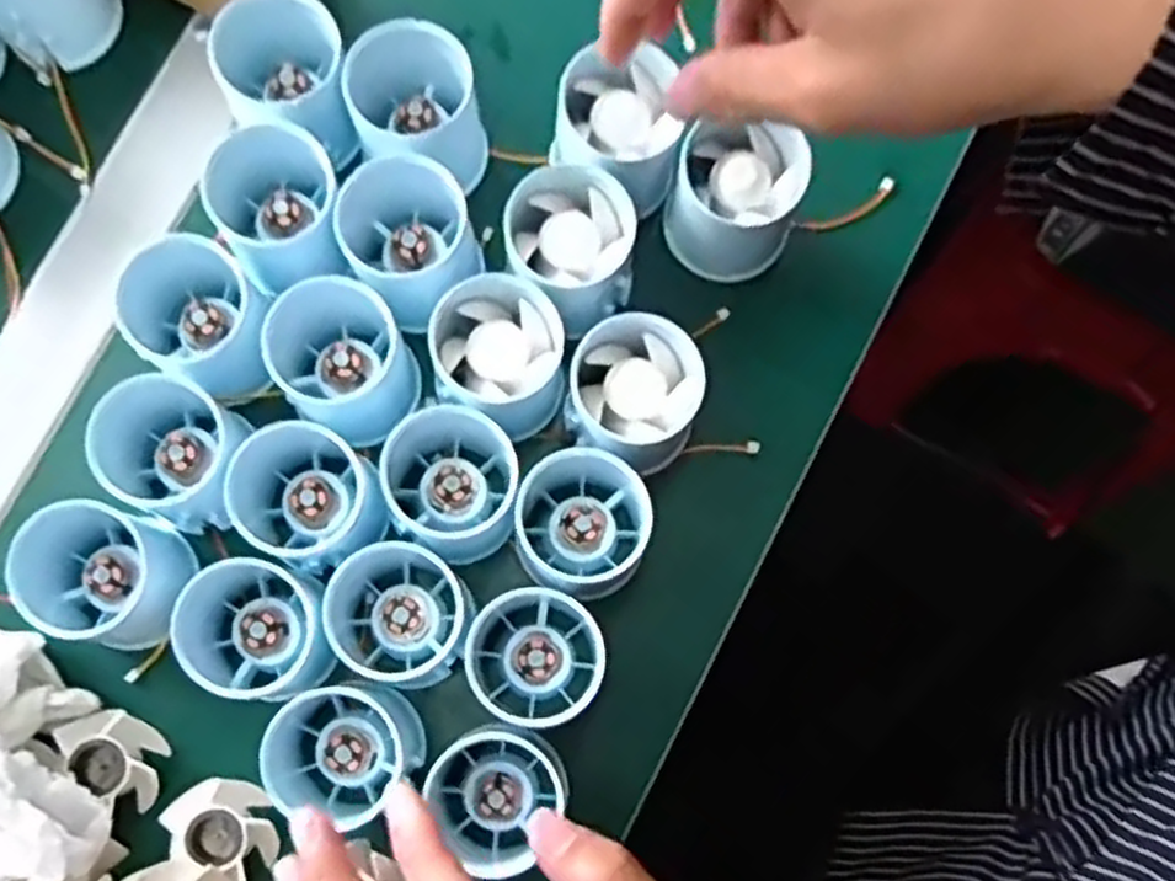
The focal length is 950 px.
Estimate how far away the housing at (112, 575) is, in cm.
36.9
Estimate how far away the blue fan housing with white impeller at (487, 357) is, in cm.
38.6
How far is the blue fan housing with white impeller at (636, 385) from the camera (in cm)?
39.2
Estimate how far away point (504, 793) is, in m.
0.353
